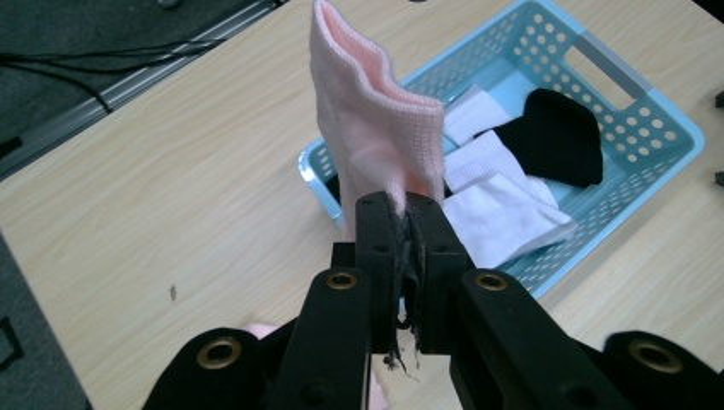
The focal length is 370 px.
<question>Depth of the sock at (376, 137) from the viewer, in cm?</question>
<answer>12.6 cm</answer>
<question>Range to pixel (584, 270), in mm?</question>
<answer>371 mm</answer>
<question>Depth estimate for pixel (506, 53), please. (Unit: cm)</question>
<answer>42.7 cm</answer>
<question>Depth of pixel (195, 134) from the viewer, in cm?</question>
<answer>41.6 cm</answer>
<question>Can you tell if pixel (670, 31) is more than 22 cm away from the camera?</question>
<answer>Yep</answer>
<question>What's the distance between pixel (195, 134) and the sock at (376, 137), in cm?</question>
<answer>35.3 cm</answer>
